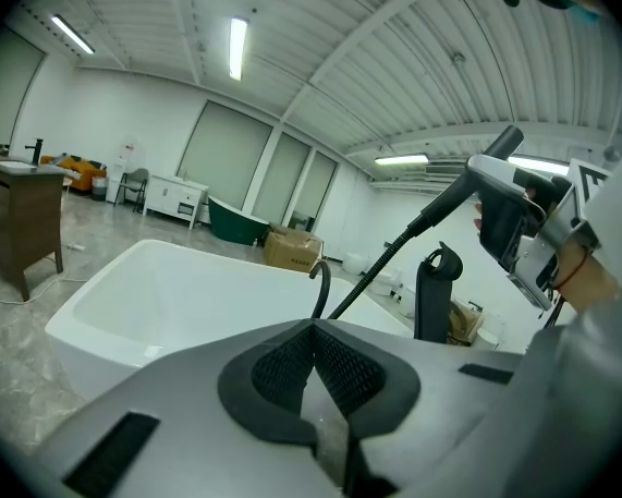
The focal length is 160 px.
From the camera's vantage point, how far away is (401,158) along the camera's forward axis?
2.605 m

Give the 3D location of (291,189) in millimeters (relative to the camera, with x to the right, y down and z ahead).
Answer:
(-487, -1477, 3879)

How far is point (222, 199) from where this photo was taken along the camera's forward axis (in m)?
3.351

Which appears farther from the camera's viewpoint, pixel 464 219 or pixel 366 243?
pixel 366 243

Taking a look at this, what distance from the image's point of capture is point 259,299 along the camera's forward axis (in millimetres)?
1008

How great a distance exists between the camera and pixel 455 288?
8.218 feet

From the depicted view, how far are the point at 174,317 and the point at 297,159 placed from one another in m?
3.950

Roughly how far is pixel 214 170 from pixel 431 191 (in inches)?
195.54

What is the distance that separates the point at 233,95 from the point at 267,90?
2.588 ft

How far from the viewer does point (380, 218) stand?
438.4 centimetres

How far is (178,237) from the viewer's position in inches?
89.58

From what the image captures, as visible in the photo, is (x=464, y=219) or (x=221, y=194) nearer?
(x=464, y=219)

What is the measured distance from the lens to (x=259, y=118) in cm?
299.9

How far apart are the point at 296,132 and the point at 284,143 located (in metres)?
0.408

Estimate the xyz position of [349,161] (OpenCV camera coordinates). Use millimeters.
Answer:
(1043, -2380, 4078)

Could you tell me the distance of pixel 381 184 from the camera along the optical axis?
4.176m

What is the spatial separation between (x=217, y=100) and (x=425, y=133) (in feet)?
13.688

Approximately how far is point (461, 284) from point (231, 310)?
143.33 inches

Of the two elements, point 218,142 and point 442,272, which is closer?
point 442,272

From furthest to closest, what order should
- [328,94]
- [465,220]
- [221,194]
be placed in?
[221,194]
[465,220]
[328,94]

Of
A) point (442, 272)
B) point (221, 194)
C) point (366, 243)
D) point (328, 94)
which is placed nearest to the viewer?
point (442, 272)

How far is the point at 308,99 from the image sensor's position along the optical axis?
2.335 meters

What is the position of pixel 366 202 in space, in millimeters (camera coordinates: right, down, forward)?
(1672, -1402, 4670)
